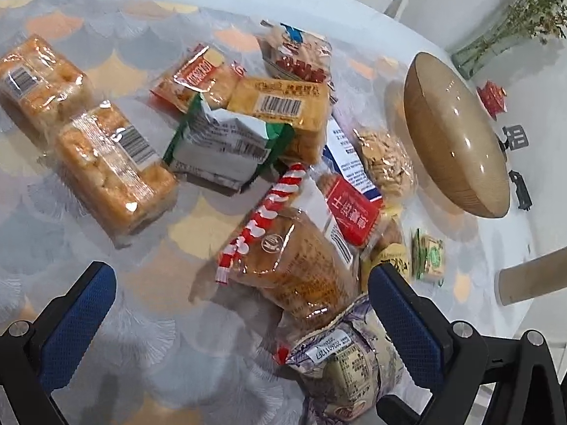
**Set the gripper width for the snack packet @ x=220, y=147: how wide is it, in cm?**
6.8 cm

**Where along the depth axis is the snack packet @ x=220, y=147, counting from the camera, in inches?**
7.7 in

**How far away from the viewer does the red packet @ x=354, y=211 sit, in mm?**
220 mm

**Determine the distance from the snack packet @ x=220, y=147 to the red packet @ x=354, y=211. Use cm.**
11.3 cm

